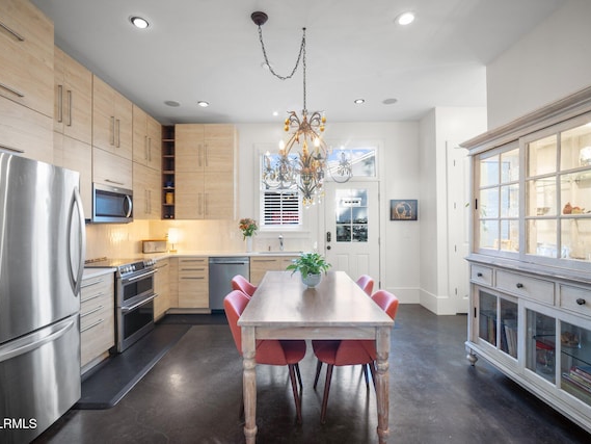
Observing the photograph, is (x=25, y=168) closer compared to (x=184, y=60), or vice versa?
(x=25, y=168)

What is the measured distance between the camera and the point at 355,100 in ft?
12.6

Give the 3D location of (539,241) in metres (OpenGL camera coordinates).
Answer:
(1.83, -0.15, -2.10)

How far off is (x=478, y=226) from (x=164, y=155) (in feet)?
14.6

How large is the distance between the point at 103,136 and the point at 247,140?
223 cm

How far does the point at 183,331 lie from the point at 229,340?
2.38 feet

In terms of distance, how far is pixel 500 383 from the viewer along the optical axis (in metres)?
2.42

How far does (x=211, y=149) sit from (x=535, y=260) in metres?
4.11

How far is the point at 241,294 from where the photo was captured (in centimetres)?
216

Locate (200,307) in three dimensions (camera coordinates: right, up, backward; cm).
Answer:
(-146, -130, -410)

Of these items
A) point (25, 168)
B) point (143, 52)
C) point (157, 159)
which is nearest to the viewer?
point (25, 168)

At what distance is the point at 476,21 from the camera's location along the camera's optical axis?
2355 mm

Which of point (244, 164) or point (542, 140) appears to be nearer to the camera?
point (542, 140)

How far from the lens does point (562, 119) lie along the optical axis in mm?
1849

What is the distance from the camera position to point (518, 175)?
2256 millimetres

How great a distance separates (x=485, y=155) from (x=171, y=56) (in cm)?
325

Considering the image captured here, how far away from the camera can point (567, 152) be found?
1892 millimetres

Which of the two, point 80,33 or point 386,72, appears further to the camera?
point 386,72

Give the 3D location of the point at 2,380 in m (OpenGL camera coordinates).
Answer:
(-1.66, -0.89, -1.47)

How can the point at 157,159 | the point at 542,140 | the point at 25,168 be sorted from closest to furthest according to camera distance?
the point at 25,168 < the point at 542,140 < the point at 157,159

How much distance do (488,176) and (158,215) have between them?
4.31 metres

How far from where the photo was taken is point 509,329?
2.32m

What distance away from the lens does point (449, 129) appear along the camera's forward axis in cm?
413
